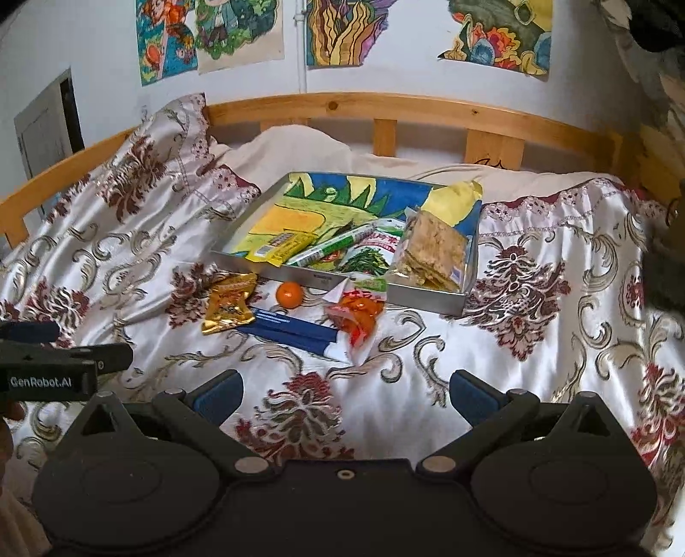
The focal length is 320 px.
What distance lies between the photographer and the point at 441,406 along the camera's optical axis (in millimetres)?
243

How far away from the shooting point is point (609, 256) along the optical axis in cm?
30.6

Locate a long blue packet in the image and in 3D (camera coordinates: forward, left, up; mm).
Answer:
(296,332), at (344, 55, -39)

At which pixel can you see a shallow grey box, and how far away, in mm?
[423,295], 339 mm

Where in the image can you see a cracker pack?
(435, 251)

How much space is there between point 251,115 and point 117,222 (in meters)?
0.39

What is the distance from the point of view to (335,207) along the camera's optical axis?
528 mm

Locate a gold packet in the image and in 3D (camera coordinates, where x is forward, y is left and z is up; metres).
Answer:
(228, 302), at (0.376, 0.144, -0.008)

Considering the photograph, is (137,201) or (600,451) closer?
(600,451)

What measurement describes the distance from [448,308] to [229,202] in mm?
384

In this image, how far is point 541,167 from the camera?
1.727 ft

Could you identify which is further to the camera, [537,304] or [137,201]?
[137,201]

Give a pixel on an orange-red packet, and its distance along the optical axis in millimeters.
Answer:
(357, 315), 324 millimeters

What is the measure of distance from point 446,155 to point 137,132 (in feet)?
2.10

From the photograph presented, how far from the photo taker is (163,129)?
0.48 m

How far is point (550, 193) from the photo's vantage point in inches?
17.38

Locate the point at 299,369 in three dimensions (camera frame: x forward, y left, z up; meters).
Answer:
(0.288, 0.044, -0.068)

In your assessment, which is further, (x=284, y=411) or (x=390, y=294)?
(x=390, y=294)

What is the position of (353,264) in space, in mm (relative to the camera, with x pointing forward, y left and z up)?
(398, -9, 39)

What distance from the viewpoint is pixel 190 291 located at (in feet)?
1.27

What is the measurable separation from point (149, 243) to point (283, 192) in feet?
0.86

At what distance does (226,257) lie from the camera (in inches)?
16.60
